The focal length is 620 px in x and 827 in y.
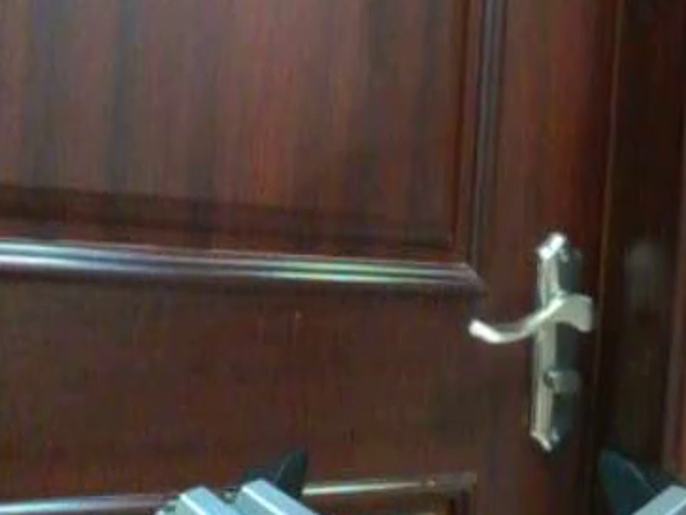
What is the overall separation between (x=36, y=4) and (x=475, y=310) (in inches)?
14.86

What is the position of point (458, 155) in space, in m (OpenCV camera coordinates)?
(0.103, -0.067, 0.524)

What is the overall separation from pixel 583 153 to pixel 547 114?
0.046 m

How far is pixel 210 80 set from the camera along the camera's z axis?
0.483 metres

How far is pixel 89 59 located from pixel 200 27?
7.9 cm

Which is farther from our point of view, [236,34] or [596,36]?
[596,36]

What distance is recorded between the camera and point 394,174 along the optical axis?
0.515 meters

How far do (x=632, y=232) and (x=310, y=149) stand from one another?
0.937ft

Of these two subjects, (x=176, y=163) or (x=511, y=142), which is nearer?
(x=176, y=163)

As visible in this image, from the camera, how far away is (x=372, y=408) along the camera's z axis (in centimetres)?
52.4

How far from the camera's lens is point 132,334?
48.4cm

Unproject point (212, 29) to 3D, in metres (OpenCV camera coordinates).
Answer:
(-0.096, -0.130, 0.481)

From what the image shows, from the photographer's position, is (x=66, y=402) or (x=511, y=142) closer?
(x=66, y=402)

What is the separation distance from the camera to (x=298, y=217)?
50.2cm

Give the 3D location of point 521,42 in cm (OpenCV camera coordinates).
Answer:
(16.0, -14.4, 52.8)

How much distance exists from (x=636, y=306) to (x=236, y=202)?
344 millimetres

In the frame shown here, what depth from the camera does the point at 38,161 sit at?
0.465 m

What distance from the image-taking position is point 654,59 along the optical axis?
496 mm

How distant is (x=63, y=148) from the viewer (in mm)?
467

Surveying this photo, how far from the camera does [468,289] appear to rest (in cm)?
53.2

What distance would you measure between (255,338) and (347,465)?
11.3 centimetres
